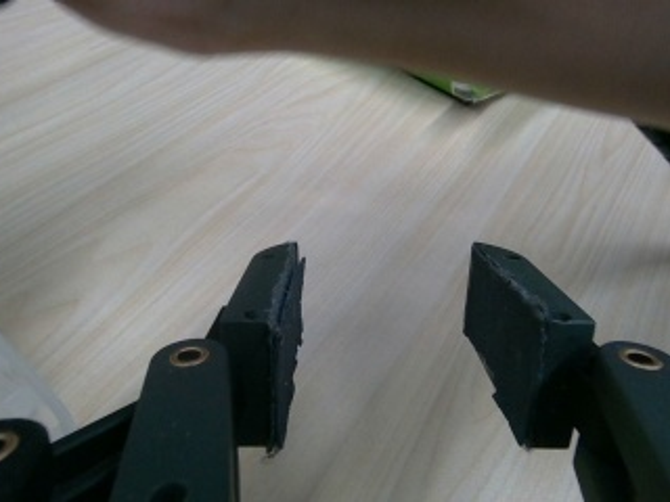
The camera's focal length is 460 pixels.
### Relative to the camera, is the bare table at 112,178 nearer than pixel 80,295? Format: JSON
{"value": false}

### Pixel 616,243 or pixel 482,264: which one is nearer the camera? Format: JSON
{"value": "pixel 482,264"}

### Can you tell if pixel 143,262 is more than 500 mm away from the camera? Format: JSON
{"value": false}

### Depth reading at pixel 591,291, in mm? Format: JSON
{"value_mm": 213}

### Find the distance between the bare table at 112,178 and pixel 80,295. Give it in mm. Format: JSON
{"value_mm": 78}

